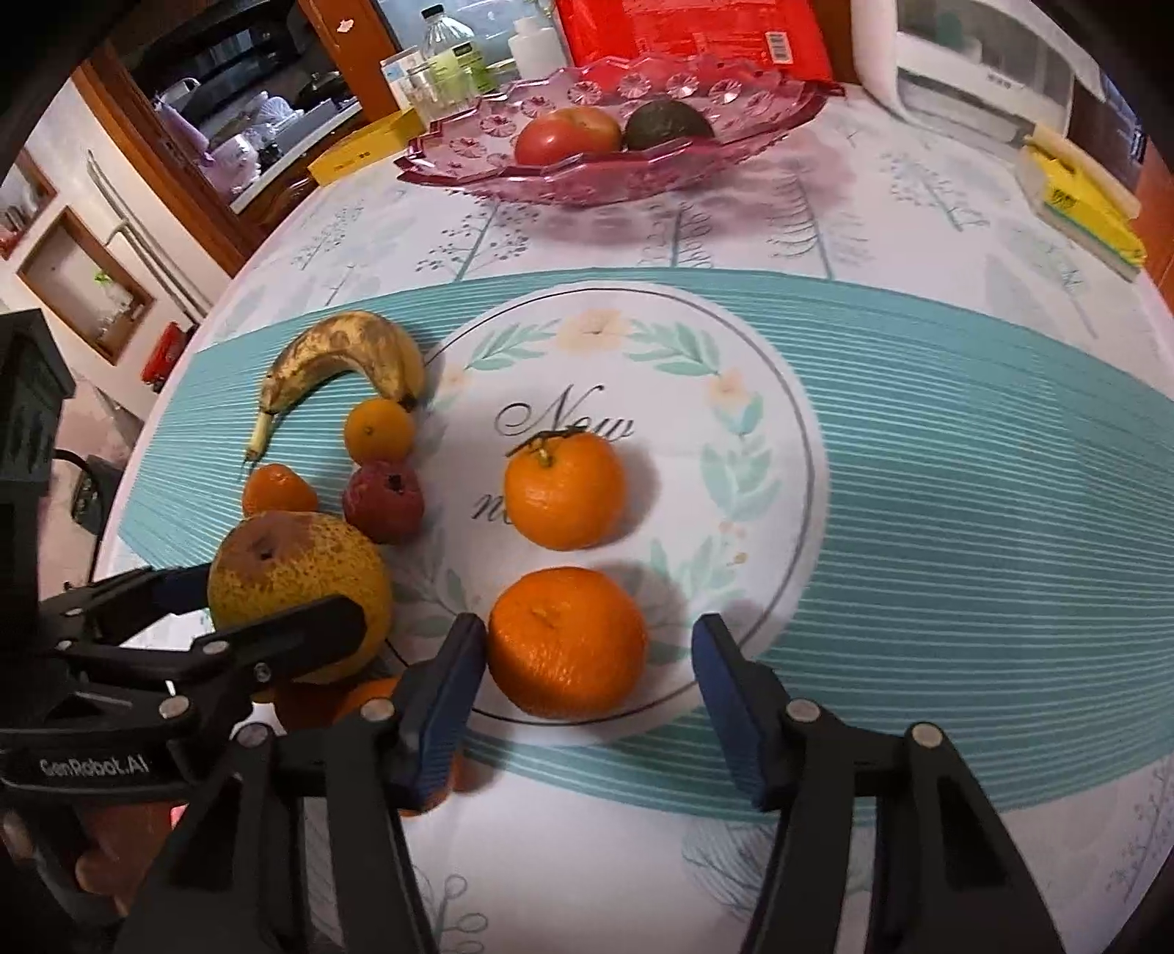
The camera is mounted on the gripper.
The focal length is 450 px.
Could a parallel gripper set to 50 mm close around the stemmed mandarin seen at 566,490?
Yes.

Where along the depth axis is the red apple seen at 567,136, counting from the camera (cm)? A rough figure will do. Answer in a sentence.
The red apple seen at 567,136 lies at roughly 19 cm from the camera.

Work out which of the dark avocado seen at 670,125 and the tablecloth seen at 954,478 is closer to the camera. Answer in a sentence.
In this photo, of the dark avocado seen at 670,125 and the tablecloth seen at 954,478, the one closer to the camera is the tablecloth.

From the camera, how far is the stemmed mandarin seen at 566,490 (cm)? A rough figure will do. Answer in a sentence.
In camera coordinates, the stemmed mandarin seen at 566,490 has a depth of 13 cm.

